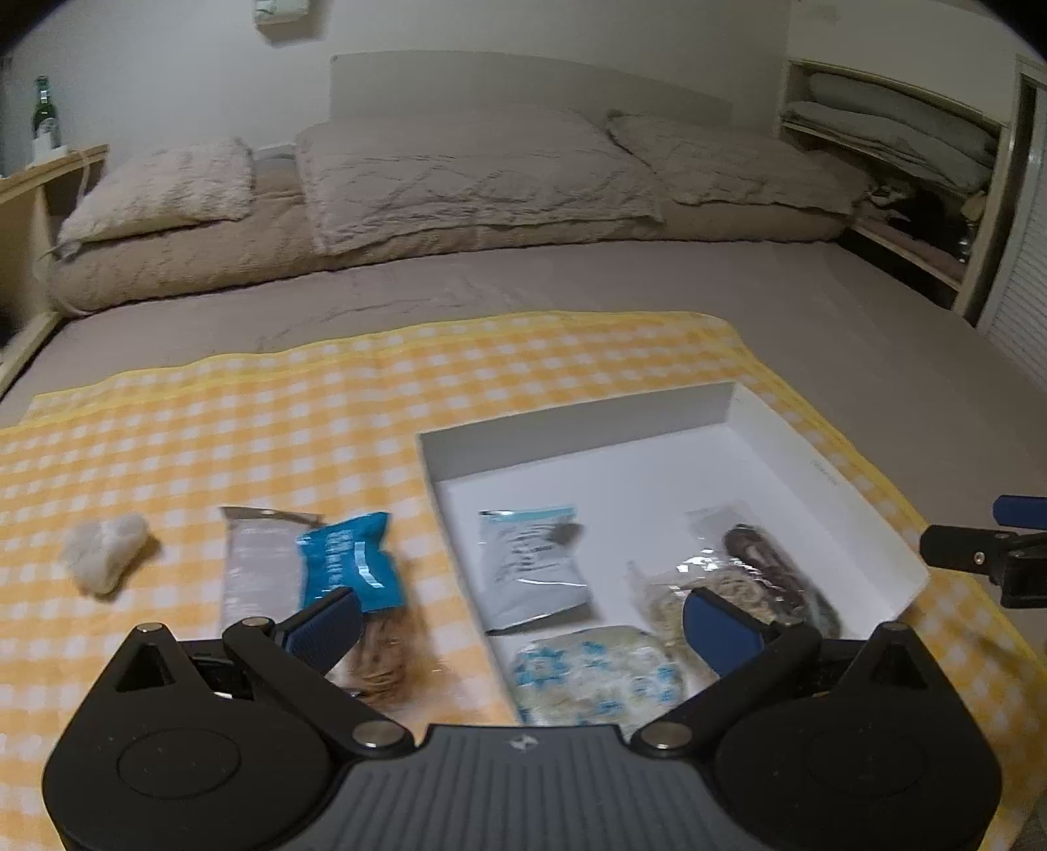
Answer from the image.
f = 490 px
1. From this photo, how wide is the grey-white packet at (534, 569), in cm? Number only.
6.3
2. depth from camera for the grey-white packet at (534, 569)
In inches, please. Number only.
11.6
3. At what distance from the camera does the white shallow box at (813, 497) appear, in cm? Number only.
37.6
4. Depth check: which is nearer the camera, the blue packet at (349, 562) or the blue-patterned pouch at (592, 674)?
blue-patterned pouch
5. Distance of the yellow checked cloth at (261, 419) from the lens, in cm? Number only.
42.7
